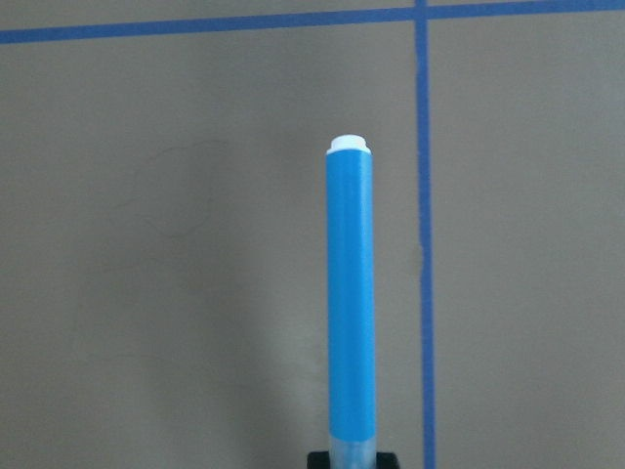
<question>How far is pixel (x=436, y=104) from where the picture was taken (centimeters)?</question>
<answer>35.9</answer>
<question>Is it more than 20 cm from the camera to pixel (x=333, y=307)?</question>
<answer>no</answer>
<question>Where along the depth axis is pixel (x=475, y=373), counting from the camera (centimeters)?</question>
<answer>37.5</answer>
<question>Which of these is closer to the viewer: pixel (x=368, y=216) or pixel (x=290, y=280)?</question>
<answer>pixel (x=368, y=216)</answer>
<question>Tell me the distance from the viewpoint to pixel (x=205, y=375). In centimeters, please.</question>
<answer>36.4</answer>
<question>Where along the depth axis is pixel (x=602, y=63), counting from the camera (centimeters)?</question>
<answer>36.3</answer>
